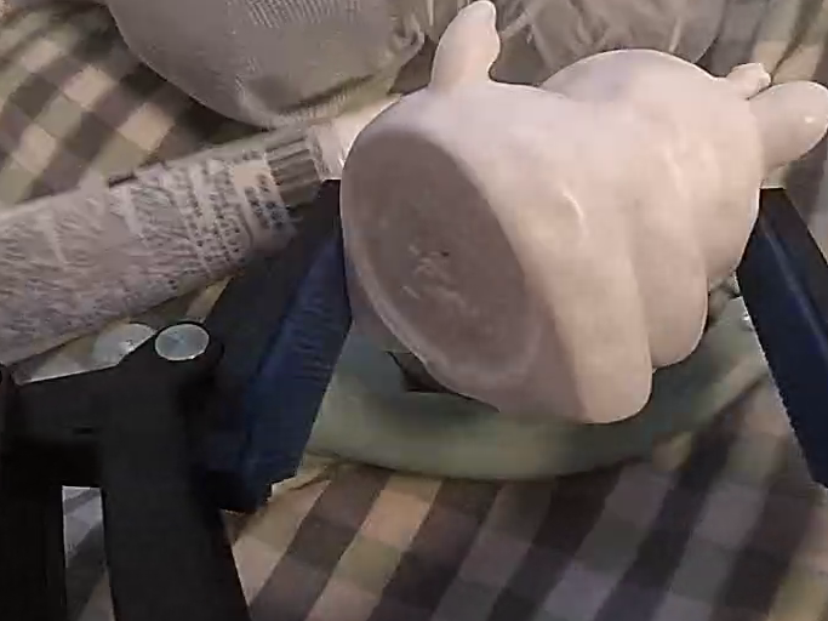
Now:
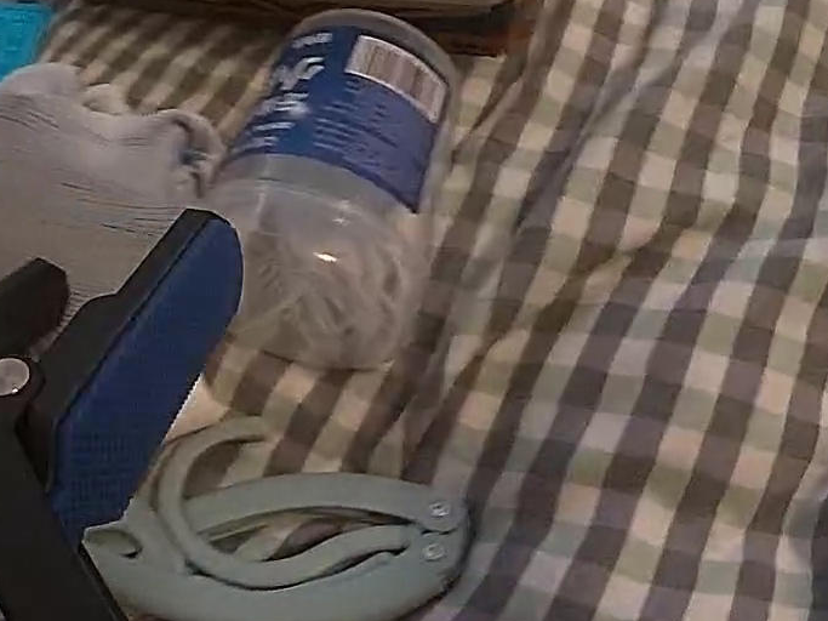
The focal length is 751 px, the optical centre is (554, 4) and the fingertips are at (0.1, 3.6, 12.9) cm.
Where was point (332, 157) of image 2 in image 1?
out of view
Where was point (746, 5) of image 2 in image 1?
out of view
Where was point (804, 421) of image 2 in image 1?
out of view
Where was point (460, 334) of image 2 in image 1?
[759, 40]
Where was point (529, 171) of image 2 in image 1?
out of view
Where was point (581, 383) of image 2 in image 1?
out of view
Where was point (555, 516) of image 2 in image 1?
out of view
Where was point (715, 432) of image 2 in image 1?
out of view
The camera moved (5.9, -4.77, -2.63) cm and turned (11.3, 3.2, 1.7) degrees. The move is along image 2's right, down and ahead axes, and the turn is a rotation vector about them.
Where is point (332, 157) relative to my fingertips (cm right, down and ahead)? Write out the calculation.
Match in image 1: out of view, so can't triangulate
Depth ≈ 17.5 cm
Right of the camera ≈ -5.4 cm
Down from the camera ≈ 3.7 cm
From the fingertips = (right, down, depth) - fingertips = (-5.4, 3.7, 17.5) - (0.1, 3.6, 12.9) = (-5.5, 0.1, 4.6) cm
Between the fingers? no
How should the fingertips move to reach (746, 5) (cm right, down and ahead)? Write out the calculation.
Match in image 1: out of view, so can't triangulate
Depth ≈ 24.6 cm
Right of the camera = (x - centre x) * depth / focal length = (746 - 554) * 24.6 / 751 = 6.3 cm
Down from the camera = (y - centre y) * depth / focal length = (5 - 4) * 24.6 / 751 = 0.0 cm
From the fingertips = (right, down, depth) - fingertips = (6.3, 0.0, 24.6) - (0.1, 3.6, 12.9) = (6.2, -3.6, 11.7) cm
Between the fingers? no
